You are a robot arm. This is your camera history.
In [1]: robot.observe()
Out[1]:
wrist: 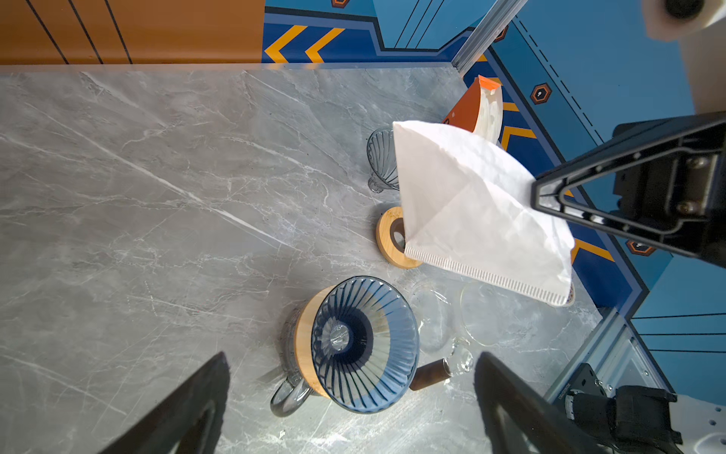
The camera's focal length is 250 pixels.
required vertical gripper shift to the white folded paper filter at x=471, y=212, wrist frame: 0.021m up
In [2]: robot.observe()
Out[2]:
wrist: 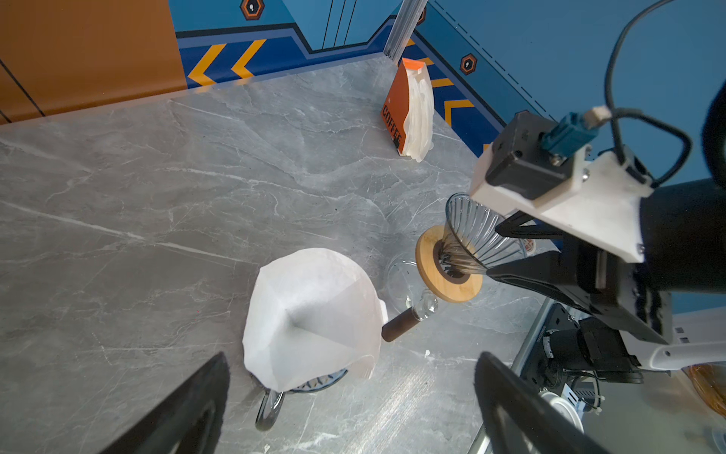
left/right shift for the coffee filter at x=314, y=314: 0.038m left
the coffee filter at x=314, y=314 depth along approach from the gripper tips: 0.130m
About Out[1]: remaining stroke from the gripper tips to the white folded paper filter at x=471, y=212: 0.084m
